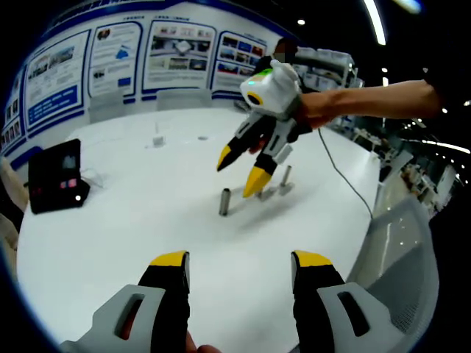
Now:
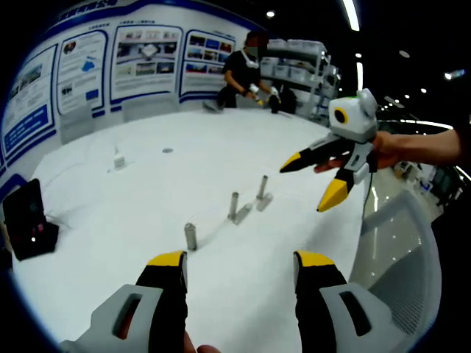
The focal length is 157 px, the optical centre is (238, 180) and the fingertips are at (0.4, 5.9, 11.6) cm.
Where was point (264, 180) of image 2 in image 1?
[288, 169]
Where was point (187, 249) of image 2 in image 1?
[218, 214]
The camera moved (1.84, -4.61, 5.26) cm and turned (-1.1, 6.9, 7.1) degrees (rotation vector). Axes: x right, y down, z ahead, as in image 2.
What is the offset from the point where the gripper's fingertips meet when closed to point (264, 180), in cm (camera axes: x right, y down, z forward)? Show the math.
Match in image 1: (288, 169)
Lens distortion: too large to triangulate
Estimated depth ~ 31.5 cm
Right of the camera ~ 5.4 cm
Down from the camera ~ 0.1 cm
Offset = (right, down, depth) - fingertips = (5.4, 0.1, 31.5) - (0.4, 5.9, 11.6) = (5.0, -5.8, 19.9) cm
If I closed now, would that point be between the fingertips? no
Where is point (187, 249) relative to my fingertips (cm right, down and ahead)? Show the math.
Match in image 1: (218, 214)
Lens distortion: too large to triangulate
Estimated depth ~ 21.8 cm
Right of the camera ~ -7.9 cm
Down from the camera ~ 10.9 cm
Offset = (right, down, depth) - fingertips = (-7.9, 10.9, 21.8) - (0.4, 5.9, 11.6) = (-8.3, 5.0, 10.2) cm
If I closed now, would that point be between the fingertips? no
